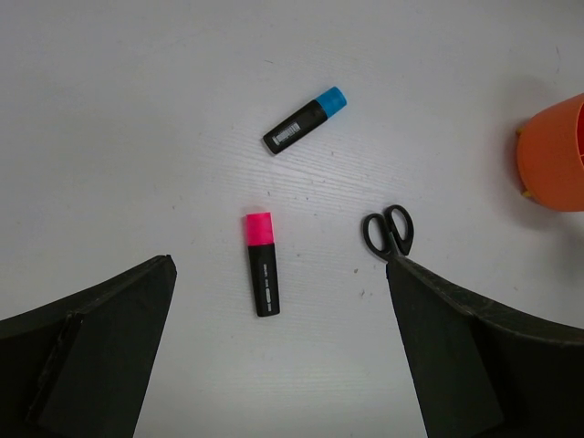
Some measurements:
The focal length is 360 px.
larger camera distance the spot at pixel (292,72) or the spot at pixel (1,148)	the spot at pixel (292,72)
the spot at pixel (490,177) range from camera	0.478 metres
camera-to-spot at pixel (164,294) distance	0.139 metres
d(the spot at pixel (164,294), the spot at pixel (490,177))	0.471 metres
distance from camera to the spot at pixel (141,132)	0.346 metres
